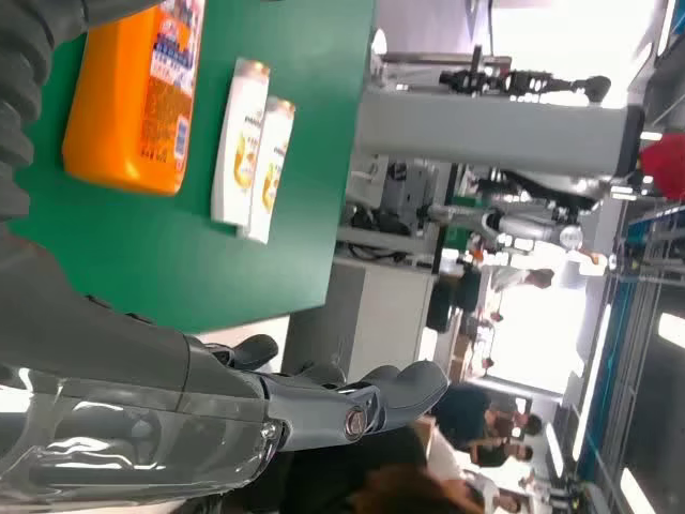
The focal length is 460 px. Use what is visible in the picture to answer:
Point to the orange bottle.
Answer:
(128, 101)

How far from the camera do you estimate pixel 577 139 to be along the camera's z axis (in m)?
1.394

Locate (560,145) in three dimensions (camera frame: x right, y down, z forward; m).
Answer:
(0.662, -0.340, 1.408)

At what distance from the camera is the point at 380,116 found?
154.7cm

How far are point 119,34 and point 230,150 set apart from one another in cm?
19.6

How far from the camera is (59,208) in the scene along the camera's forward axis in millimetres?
351

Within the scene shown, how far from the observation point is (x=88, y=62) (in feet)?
1.076

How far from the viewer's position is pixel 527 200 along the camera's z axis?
1.733 meters

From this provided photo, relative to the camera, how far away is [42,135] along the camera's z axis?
0.326 meters

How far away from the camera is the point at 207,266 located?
546 mm

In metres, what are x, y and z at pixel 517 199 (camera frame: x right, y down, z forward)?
(0.658, -0.215, 1.745)

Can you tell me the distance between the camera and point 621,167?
4.507 ft
